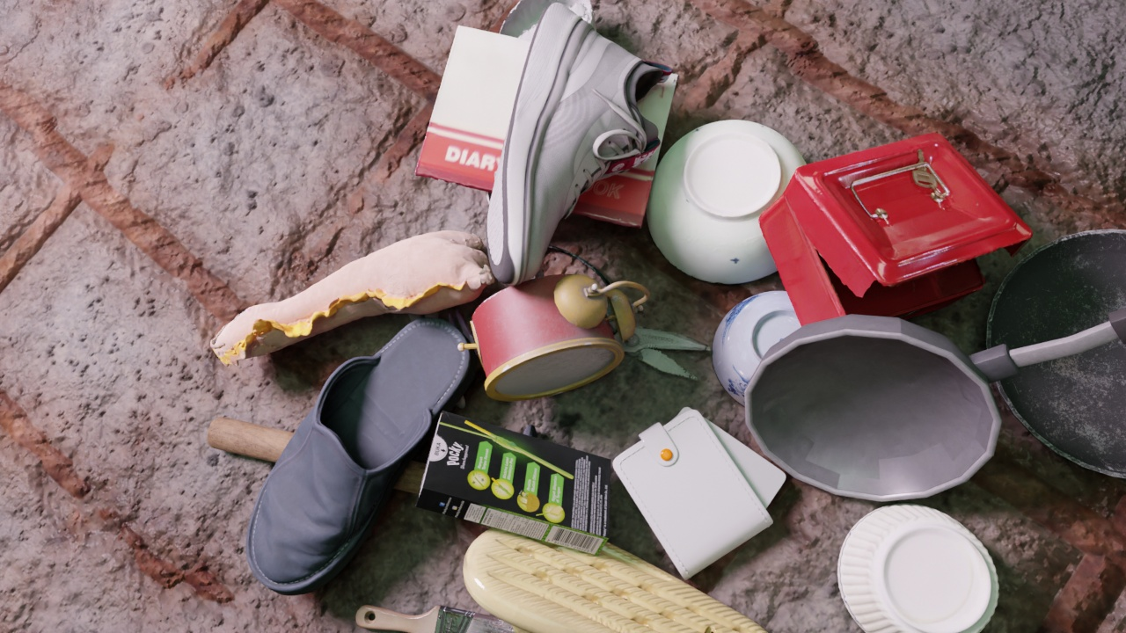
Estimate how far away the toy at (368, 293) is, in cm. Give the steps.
Edges: (209, 342), (488, 260)
Physical span ≈ 25.8 cm
Apparent span = √((488 - 209)² + (342 - 260)²) = 291 px
Focal length ≈ 810 px
Distance from the camera = focal length · physical span / apparent span = 810 · 25.8 / 291 = 71.8 cm
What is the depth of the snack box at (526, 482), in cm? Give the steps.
Edges: (427, 458), (609, 508)
Physical span ≈ 15.1 cm
Apparent span = √((609 - 427)² + (508 - 458)²) = 189 px
Distance from the camera = focal length · physical span / apparent span = 810 · 15.1 / 189 = 64.7 cm
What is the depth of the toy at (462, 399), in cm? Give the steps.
Edges: (417, 315), (464, 407)
Physical span ≈ 9.5 cm
Apparent span = √((464 - 417)² + (407 - 315)²) = 103 px
Distance from the camera = focal length · physical span / apparent span = 810 · 9.5 / 103 = 74.7 cm
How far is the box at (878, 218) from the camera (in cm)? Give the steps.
Edges: (782, 285), (1026, 224)
Physical span ≈ 20.2 cm
Apparent span = √((1026 - 782)² + (285 - 224)²) = 252 px
Distance from the camera = focal length · physical span / apparent span = 810 · 20.2 / 252 = 64.9 cm
